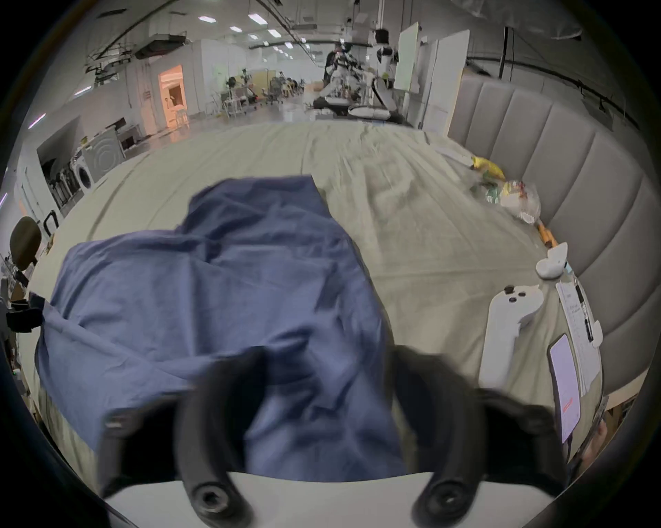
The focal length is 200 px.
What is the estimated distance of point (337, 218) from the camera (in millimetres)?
219

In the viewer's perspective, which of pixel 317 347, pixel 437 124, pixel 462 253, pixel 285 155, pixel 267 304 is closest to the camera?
pixel 317 347

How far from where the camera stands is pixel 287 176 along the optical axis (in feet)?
0.854

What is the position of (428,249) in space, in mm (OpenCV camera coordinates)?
(106, -16, 195)

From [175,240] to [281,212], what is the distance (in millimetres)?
130

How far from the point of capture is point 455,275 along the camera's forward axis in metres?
0.176

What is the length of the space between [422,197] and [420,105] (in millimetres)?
3551

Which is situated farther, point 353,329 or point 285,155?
point 285,155

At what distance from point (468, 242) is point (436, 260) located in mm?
72

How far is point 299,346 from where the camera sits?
124 mm

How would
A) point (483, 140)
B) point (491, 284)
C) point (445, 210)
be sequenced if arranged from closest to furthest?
point (491, 284), point (445, 210), point (483, 140)

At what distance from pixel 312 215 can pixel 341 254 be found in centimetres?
6.4

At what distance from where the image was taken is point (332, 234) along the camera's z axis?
194 mm

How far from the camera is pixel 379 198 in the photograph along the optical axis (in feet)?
0.822

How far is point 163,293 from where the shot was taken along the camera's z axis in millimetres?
142

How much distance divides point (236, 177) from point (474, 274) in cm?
36.5

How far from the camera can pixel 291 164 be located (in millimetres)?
313

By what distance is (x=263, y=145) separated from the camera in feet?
1.275

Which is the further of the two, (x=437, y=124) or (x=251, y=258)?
(x=437, y=124)

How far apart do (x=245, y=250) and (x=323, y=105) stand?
378.9 centimetres

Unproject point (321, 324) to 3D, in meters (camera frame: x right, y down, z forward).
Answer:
(-0.007, 0.043, 0.134)

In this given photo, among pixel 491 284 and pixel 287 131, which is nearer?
pixel 491 284

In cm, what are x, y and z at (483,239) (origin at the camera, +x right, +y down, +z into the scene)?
(21.1, -3.5, 21.6)
